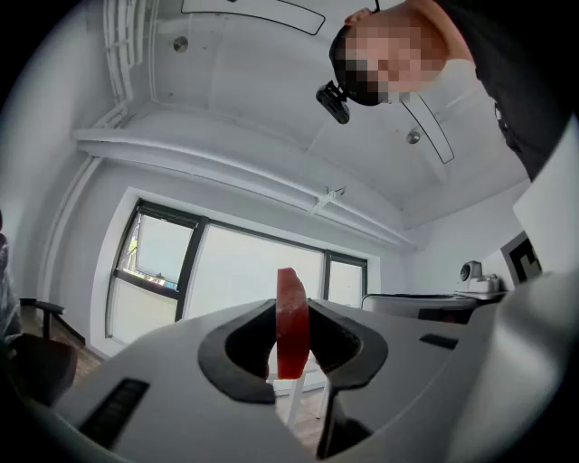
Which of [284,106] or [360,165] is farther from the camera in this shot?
[360,165]

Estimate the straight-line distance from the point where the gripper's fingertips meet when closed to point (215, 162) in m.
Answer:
1.220

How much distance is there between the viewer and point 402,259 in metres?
2.273

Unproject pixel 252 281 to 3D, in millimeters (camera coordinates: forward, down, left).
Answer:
(1463, 554, 411)

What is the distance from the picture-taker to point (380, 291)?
176.9 cm

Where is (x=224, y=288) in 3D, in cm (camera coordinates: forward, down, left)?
(132.2, 59.2, 68.7)

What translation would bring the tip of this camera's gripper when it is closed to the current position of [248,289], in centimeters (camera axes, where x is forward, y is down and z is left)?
(130.5, 58.1, 46.2)

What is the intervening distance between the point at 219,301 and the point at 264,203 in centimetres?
115.3

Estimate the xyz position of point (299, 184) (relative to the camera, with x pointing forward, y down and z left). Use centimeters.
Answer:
(103.3, -37.4, -8.2)

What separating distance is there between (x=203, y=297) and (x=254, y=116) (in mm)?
2263

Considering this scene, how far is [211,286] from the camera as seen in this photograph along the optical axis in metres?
1.271

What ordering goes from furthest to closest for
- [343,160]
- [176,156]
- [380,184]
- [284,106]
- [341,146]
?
[380,184] > [343,160] > [341,146] > [284,106] > [176,156]

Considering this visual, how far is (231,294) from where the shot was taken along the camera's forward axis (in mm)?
1329

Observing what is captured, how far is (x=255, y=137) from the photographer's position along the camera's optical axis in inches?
59.77

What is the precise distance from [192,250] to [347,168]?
2441mm

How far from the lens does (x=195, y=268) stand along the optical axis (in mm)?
1235

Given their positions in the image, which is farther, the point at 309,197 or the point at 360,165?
the point at 360,165

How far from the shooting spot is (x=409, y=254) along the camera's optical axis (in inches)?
88.30

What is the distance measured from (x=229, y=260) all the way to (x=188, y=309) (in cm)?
68.1

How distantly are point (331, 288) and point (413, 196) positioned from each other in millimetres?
2560

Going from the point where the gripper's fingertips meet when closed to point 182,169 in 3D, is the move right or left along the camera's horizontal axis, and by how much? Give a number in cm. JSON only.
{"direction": "left", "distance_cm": 90.8}

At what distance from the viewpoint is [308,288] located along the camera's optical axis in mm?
1709

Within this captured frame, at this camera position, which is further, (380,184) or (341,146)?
(380,184)

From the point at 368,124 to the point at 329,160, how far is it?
773 mm

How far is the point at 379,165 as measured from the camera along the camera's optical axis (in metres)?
1.826

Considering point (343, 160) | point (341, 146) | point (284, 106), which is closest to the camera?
point (284, 106)

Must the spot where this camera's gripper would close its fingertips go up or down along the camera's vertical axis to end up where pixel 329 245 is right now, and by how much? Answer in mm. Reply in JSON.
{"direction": "down", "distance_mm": 110}
